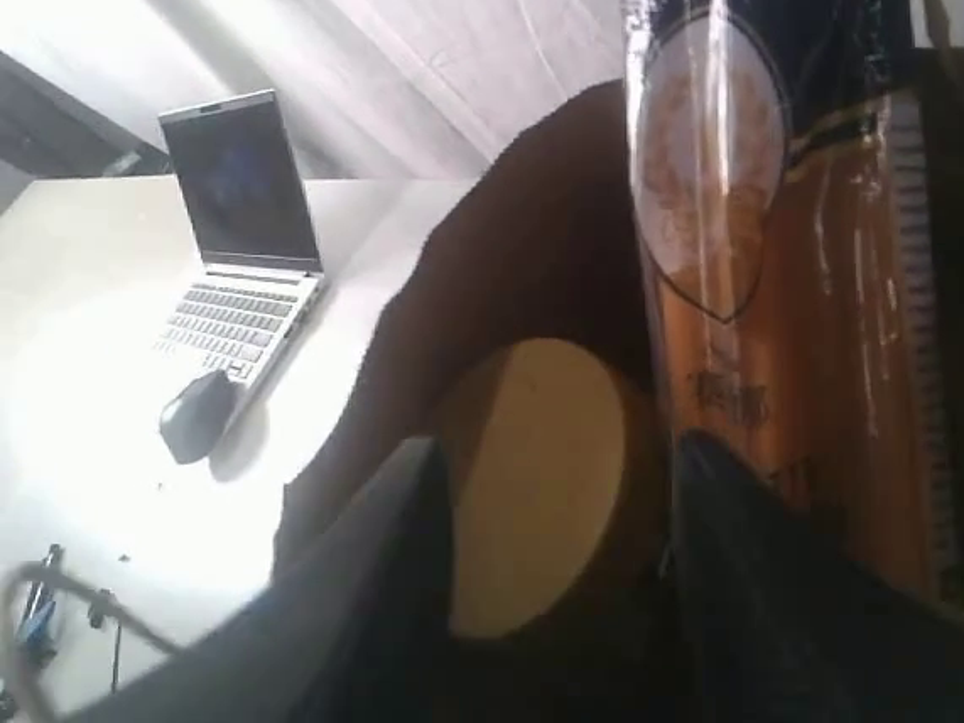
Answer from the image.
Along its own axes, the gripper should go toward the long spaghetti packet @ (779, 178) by 5 cm right and 3 cm up.
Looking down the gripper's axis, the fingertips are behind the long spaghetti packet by 8 cm.
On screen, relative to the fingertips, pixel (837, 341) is higher.
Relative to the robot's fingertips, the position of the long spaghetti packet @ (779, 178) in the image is higher.
